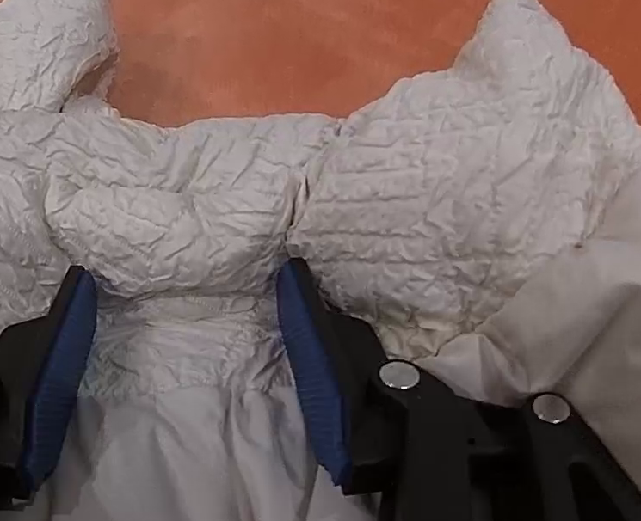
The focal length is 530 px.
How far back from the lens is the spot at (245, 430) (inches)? 4.2
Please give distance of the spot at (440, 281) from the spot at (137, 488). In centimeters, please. 7.5
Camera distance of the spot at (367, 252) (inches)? 4.6
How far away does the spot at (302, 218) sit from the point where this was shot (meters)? 0.119
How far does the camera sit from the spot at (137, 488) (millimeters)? 92
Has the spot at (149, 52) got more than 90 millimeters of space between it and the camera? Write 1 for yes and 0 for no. 1
